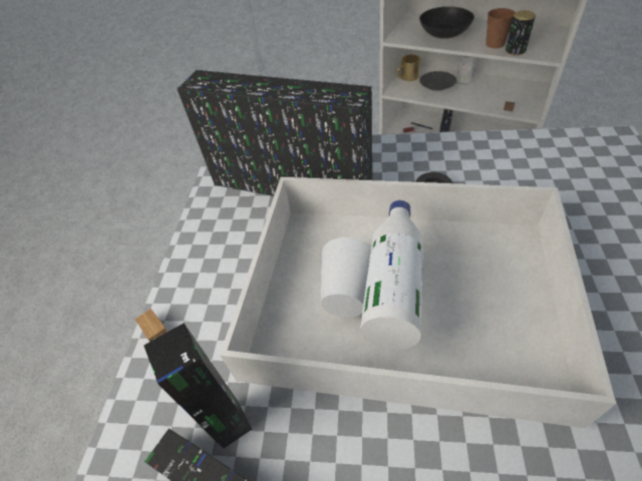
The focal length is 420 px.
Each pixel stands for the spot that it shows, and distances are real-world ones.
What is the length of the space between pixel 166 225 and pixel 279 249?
4.996 feet

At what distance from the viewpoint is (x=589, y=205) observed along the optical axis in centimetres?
65.7

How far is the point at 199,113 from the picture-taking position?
2.142ft

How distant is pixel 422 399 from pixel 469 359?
87 millimetres

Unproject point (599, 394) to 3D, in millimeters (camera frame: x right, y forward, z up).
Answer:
(276, 417, -153)

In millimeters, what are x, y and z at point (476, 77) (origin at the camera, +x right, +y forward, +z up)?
(653, 1762, 683)

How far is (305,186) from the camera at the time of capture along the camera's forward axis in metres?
0.658

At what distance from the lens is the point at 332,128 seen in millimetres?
586

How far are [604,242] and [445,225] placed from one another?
22.2 centimetres

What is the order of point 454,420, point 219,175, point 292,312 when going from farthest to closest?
point 219,175, point 292,312, point 454,420

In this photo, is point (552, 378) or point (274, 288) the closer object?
point (552, 378)

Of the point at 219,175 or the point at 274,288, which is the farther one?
the point at 219,175

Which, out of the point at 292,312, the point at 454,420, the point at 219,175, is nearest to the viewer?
the point at 454,420

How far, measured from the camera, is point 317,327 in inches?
22.15

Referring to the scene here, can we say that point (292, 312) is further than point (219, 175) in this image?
No

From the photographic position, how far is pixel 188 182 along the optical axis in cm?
220.9

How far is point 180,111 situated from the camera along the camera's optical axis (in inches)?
105.44

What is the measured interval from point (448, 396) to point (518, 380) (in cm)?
10.2

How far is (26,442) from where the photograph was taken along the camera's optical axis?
140.9 centimetres

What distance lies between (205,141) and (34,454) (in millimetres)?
1334

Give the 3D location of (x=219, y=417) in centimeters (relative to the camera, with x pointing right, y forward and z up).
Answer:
(-10.3, 42.4, -17.9)

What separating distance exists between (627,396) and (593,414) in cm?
8.3

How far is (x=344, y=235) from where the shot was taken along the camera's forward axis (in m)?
0.662
